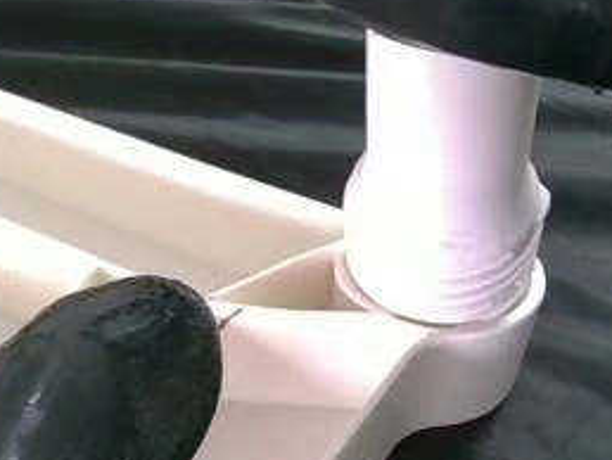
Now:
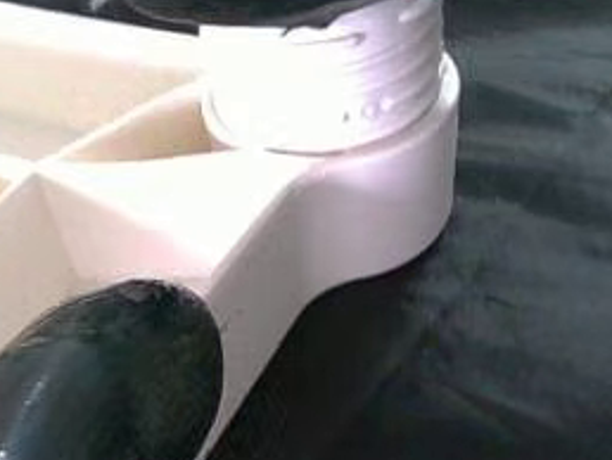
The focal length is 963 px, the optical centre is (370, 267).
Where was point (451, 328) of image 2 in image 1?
out of view
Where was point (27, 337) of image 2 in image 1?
on the gripper
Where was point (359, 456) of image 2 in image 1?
out of view
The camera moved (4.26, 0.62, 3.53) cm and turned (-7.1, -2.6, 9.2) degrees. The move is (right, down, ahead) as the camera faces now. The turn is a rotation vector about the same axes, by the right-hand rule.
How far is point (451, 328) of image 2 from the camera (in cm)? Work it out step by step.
Same point in image 1: out of view, so can't triangulate
Depth ≈ 21.0 cm
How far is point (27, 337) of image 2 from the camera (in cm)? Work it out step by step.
Same point in image 1: it moves with the camera, so can't triangulate
Depth ≈ 8.4 cm
